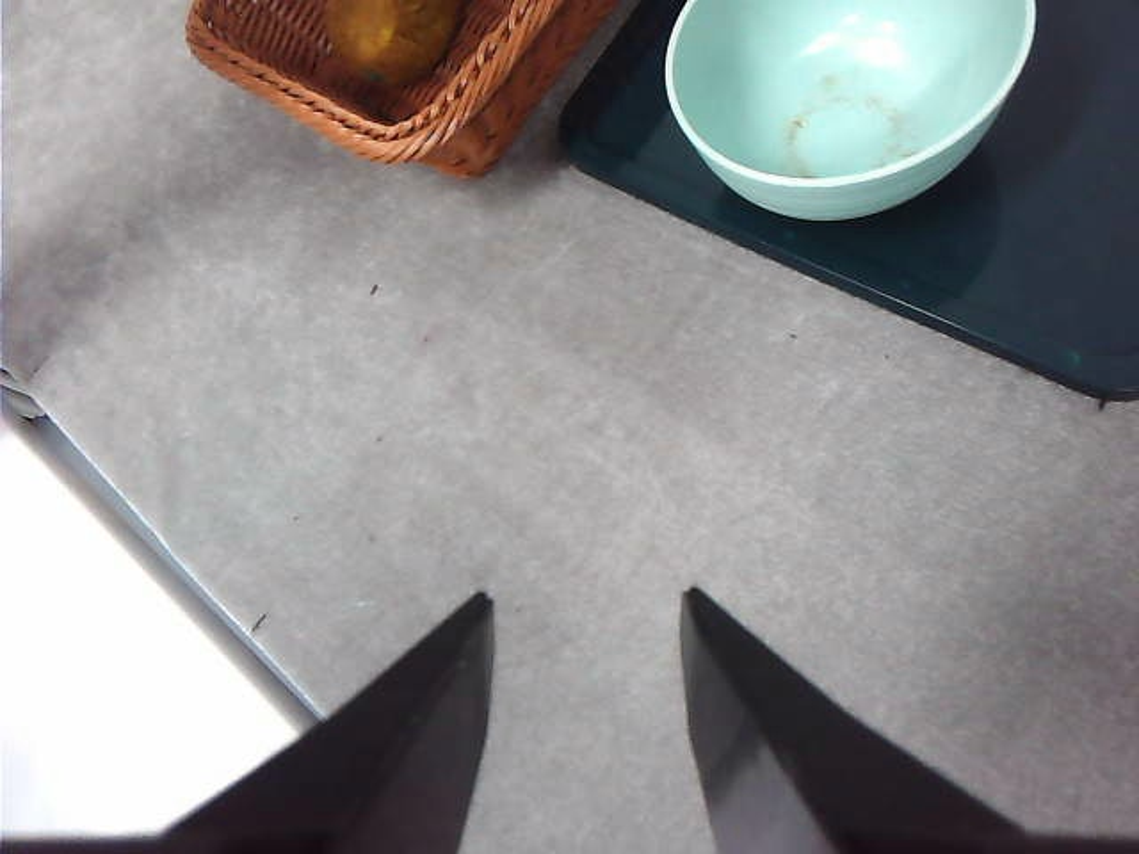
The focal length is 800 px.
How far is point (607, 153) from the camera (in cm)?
36.0
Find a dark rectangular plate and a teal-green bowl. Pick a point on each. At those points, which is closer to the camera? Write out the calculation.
Dark rectangular plate: pixel (1015, 258), depth ≈ 28.7 cm
Teal-green bowl: pixel (828, 107), depth ≈ 32.7 cm
Compare the depths: 28.7 < 32.7
Answer: dark rectangular plate
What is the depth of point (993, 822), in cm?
6.7
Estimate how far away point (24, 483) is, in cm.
41.6
